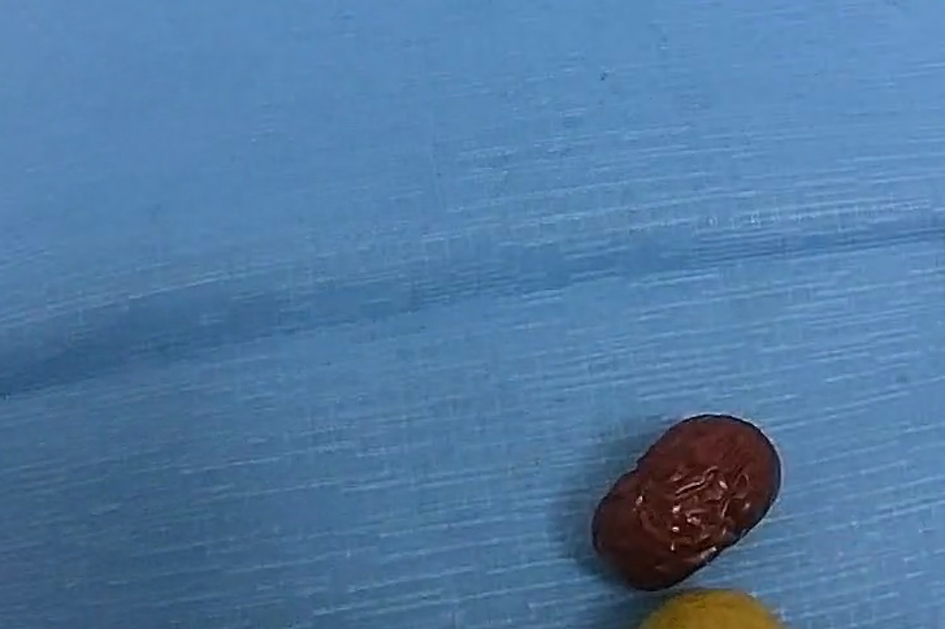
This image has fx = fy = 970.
1. Is the claim 'the blue cloth at (307,332) is not on the right side of the photo' correct?
a. no
b. yes
b. yes
2. In which direction, right or left, would the blue cloth at (307,332) travel across the frame if it were taken away from the middle?
a. left
b. right
a. left
